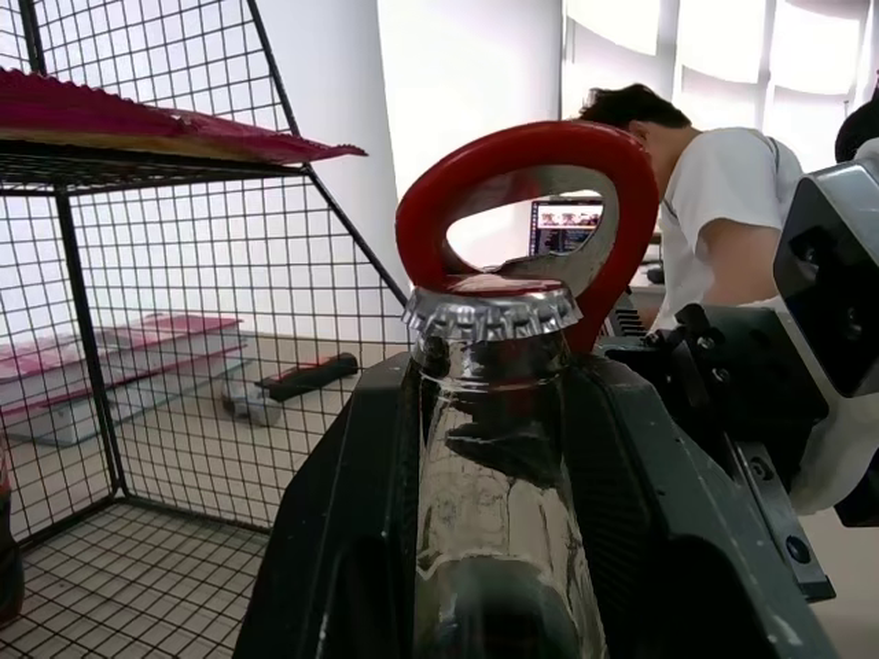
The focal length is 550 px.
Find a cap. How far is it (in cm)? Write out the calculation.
Location: (486, 308)
Opposite edges: (405, 308), (577, 308)
Apparent span = 577 - 405 = 172 px
Physical span ~ 2.5 cm
Distance from the camera = focal length * physical span / apparent span = 550 * 2.5 / 172 = 8.0 cm
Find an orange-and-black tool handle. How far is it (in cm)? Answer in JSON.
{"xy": [519, 164], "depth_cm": 7.9}
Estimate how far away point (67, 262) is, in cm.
33.3
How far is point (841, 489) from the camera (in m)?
0.147
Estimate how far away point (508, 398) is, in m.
0.079
